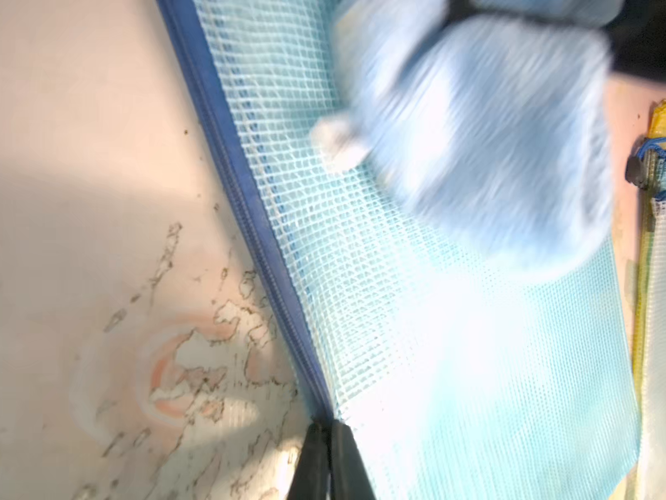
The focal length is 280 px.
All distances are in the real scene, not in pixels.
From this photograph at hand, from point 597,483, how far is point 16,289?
1.017ft

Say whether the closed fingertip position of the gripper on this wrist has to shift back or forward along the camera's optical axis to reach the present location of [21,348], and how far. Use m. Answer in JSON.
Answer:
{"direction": "back", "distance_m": 0.026}

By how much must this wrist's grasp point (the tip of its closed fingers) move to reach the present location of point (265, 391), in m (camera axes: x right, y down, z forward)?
(-0.020, -0.012, -0.002)

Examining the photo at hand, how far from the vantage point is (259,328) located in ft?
0.295

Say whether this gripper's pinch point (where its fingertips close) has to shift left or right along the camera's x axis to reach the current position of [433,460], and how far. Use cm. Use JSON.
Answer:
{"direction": "right", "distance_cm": 4.4}

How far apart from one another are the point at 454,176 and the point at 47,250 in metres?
0.110

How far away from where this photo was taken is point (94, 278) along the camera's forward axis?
0.240 feet

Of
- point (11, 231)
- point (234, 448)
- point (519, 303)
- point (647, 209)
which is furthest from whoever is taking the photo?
point (647, 209)

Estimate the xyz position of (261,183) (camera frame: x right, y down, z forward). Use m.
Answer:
(-0.022, -0.018, 0.085)

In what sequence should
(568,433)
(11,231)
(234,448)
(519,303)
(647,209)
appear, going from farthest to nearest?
(647,209) → (568,433) → (519,303) → (234,448) → (11,231)

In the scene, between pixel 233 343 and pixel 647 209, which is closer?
pixel 233 343

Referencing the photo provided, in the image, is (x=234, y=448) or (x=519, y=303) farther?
(x=519, y=303)

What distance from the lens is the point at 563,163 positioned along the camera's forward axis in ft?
0.240

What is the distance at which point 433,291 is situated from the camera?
0.109m

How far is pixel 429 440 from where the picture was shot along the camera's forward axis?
0.366 feet

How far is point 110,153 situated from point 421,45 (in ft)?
0.279

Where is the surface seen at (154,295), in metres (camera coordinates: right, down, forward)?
(-0.052, 0.012, 0.079)

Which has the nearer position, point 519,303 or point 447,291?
point 447,291

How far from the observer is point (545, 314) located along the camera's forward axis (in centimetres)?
15.3

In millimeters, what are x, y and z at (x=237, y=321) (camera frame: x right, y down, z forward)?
(-30, 22, 88)

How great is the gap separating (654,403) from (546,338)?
0.182 meters

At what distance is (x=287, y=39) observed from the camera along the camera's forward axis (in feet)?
0.268

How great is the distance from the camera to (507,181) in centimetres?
7.8

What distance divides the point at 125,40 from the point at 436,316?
0.421ft

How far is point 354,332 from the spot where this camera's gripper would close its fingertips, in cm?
3.0

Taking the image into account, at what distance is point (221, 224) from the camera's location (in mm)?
85

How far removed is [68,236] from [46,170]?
0.052ft
